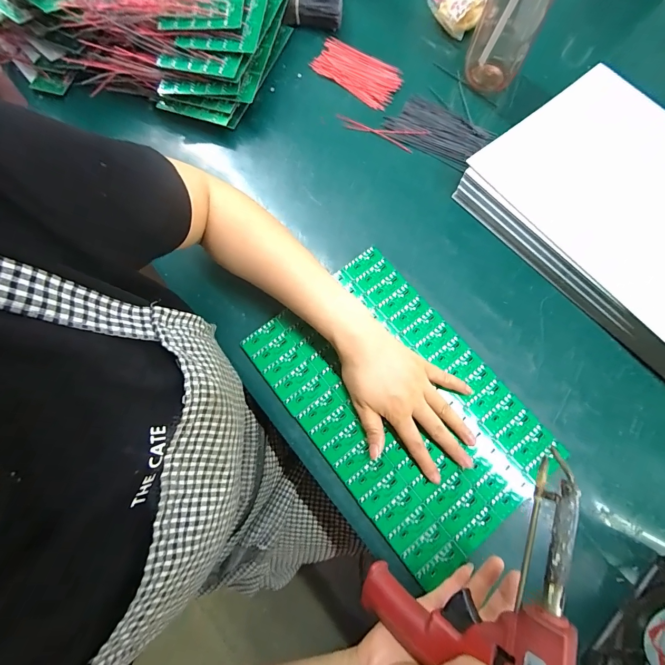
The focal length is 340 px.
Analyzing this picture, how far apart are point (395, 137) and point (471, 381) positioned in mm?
329

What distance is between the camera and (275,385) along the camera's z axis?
36.0 centimetres

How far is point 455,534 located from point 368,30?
0.666 m

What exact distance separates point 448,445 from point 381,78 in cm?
48.4

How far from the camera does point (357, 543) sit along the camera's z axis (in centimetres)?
42.9

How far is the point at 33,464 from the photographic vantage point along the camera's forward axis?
0.172 metres

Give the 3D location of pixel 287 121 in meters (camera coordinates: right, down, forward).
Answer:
(-0.061, -0.285, 0.457)

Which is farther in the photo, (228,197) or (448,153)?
(448,153)

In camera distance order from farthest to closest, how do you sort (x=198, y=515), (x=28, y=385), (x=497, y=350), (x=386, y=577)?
1. (x=497, y=350)
2. (x=386, y=577)
3. (x=198, y=515)
4. (x=28, y=385)

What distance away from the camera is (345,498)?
333mm

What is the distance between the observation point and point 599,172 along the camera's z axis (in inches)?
18.43

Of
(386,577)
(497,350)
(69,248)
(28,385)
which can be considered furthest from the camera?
(497,350)

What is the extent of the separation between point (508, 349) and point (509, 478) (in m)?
0.132

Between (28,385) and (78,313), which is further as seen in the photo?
(78,313)

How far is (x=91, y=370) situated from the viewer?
0.645ft

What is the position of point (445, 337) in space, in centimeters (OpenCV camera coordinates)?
(12.3, 0.5, 37.0)

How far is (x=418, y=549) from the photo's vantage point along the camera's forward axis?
31.7cm

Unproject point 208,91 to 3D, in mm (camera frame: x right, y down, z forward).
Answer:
(-154, -299, 421)

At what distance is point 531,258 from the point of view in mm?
392

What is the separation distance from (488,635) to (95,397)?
298 millimetres

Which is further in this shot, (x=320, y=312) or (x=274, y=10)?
(x=274, y=10)

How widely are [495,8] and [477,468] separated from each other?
0.624 metres

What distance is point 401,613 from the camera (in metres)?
0.274
